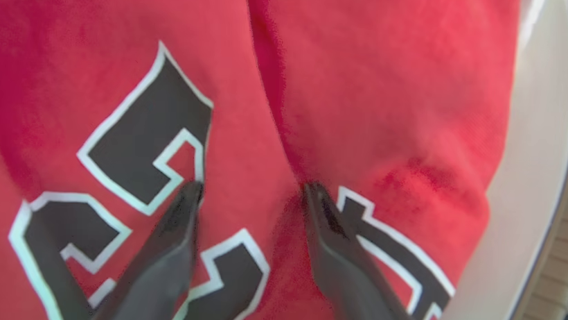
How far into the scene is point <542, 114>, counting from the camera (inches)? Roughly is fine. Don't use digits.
five inches

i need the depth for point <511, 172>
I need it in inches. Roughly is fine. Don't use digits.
five inches

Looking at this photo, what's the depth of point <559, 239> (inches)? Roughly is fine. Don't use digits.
five inches

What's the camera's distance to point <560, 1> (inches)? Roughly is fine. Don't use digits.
five inches

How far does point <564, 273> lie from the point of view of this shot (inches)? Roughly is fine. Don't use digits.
four inches

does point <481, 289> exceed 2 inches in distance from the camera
yes

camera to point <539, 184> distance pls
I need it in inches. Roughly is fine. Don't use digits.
five inches

